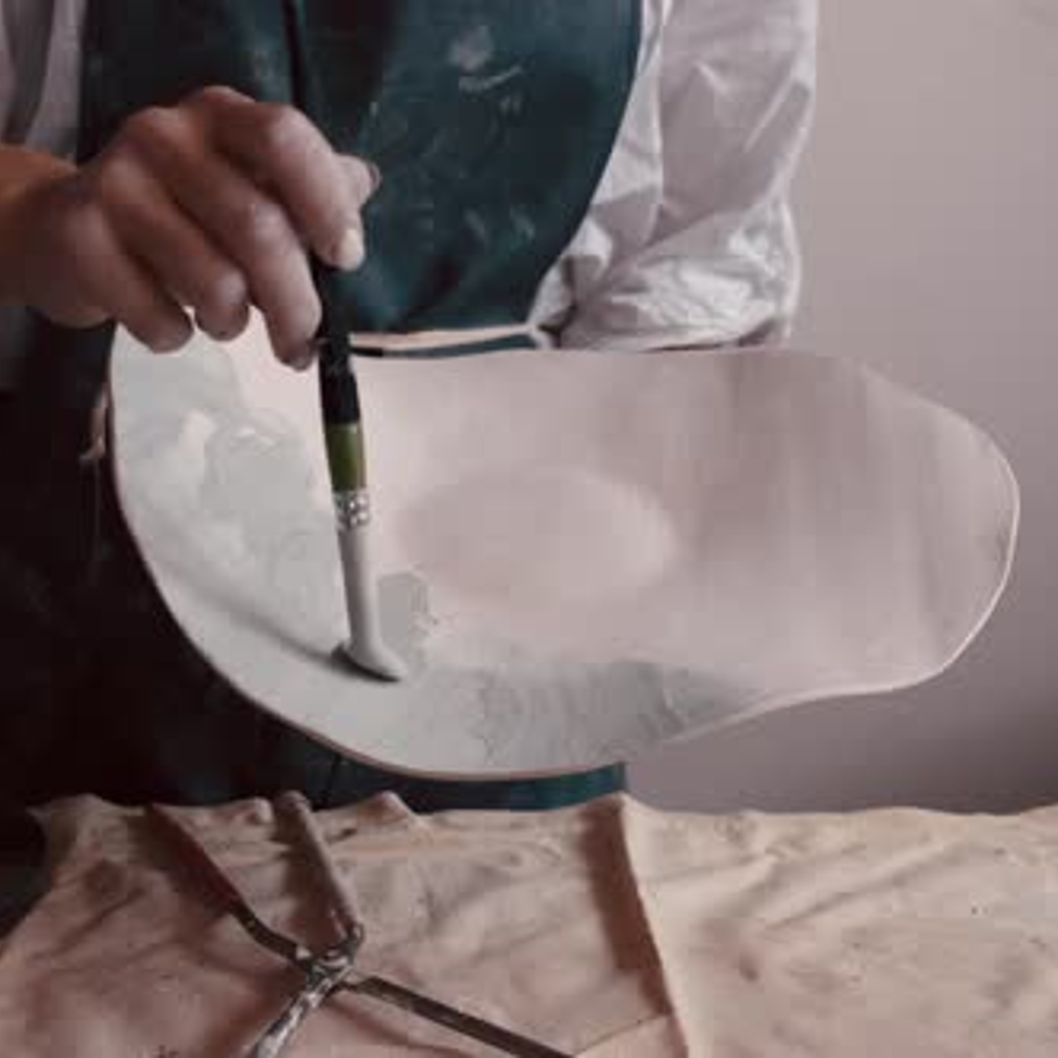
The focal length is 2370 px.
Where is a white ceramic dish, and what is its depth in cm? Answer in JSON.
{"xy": [565, 540], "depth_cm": 98.9}
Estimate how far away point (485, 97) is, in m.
1.113
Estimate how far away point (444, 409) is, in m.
1.027
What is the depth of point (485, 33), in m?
1.097
